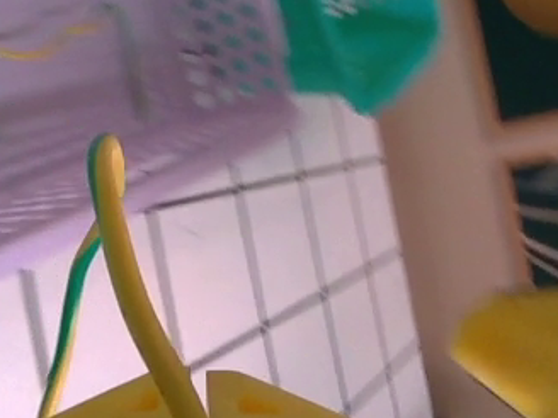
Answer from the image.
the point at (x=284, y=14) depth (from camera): 16 inches
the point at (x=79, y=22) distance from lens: 14 inches
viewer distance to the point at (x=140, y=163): 13 inches
